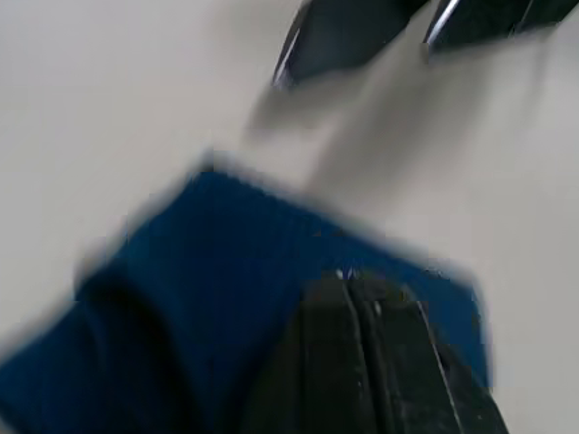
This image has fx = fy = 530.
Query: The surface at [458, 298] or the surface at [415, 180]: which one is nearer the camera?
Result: The surface at [458, 298]
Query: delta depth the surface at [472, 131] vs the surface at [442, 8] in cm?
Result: Approx. 9.9 centimetres
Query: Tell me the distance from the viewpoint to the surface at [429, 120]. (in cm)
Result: Approx. 21.2 centimetres
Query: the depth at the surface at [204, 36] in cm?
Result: Approx. 21.7 centimetres
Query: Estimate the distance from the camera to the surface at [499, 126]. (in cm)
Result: Approx. 22.0 centimetres
